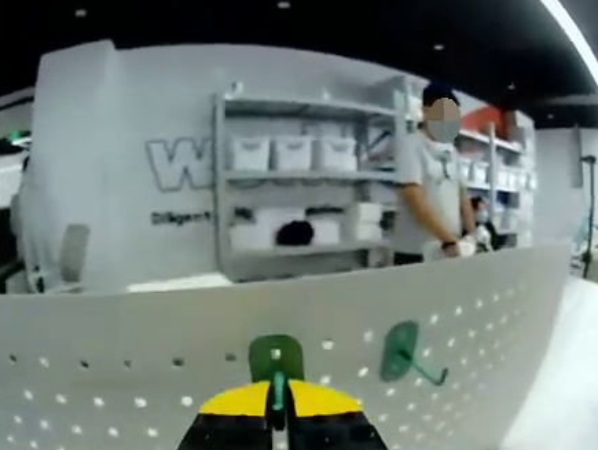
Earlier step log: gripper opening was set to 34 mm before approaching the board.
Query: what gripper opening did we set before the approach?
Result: The gripper opening was set to 34 mm.
Query: The point at <366, 157> and the point at <472, 106>: which of them is farther from the lens?
Result: The point at <472, 106>.
Query: please estimate depth for the point at <176, 73>
Roughly is fine.
Result: 2.2m.
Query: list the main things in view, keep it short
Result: Pegboard, hooks, gripper, shelves, white bins, people, wall lettering
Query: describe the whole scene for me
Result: A gripper with black and yellow fingers is up against a light perforated board with green hooks on it. Behind the board, a person in a light T-shirt and dark cap stands by metal shelves holding white bins. The room has white walls with large lettering and a dark ceiling.
Query: Does the camera see the point at <145, 84> from a shorter distance than the point at <413, 442>? (yes/no)
Result: No.
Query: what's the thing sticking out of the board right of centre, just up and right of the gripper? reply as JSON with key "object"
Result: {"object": "green hook"}
Query: Which of the two, the point located at <430, 178> or the small green hook located at <275, 358>, is further from the camera?
Result: The point located at <430, 178>.
